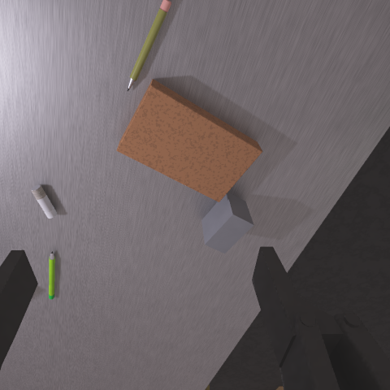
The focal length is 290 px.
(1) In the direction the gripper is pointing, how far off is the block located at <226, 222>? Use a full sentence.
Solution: The gripper's remaining advance to be level with the block located at <226, 222> is 188 mm.
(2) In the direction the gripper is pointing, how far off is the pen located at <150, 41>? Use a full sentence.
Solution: The gripper's remaining advance to be level with the pen located at <150, 41> is 233 mm.
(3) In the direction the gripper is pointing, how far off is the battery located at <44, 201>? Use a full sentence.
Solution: The gripper's remaining advance to be level with the battery located at <44, 201> is 233 mm.
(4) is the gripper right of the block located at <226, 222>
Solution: no
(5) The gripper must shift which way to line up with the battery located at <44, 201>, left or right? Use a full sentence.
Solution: Measured against the claw, the battery located at <44, 201> lies left.
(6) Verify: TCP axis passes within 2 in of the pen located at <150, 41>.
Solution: no
